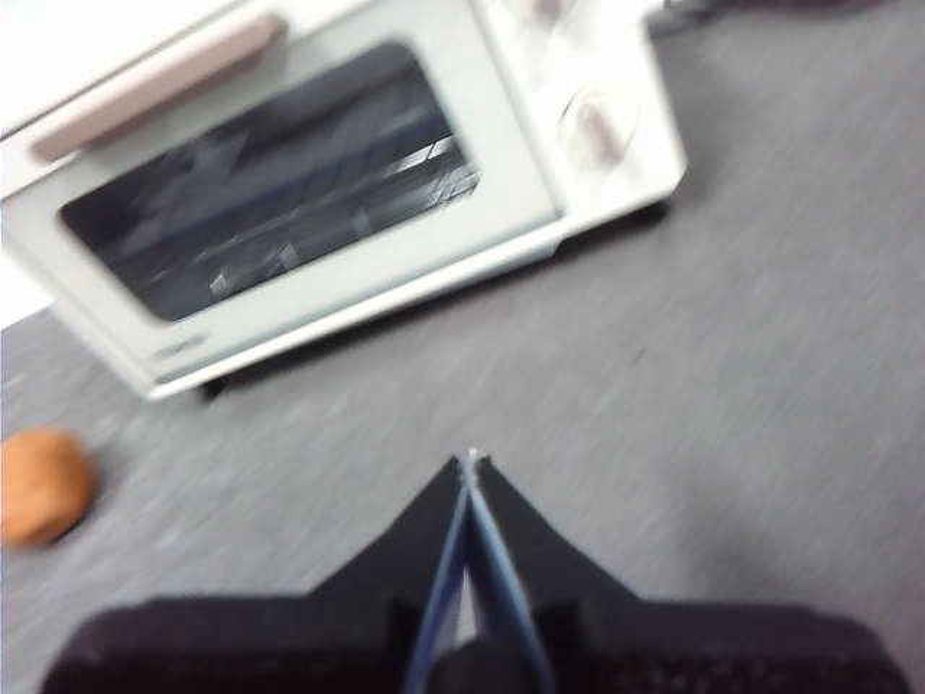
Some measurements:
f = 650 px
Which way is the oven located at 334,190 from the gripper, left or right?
Left
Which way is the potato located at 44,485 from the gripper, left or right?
Left
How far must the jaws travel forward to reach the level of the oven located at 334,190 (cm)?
24.2cm
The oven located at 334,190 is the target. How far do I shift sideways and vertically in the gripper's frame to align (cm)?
7.4cm left, 2.3cm up
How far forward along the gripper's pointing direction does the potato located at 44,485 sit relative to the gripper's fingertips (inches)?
8.4in
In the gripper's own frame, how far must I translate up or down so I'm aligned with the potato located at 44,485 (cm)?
14.4cm down
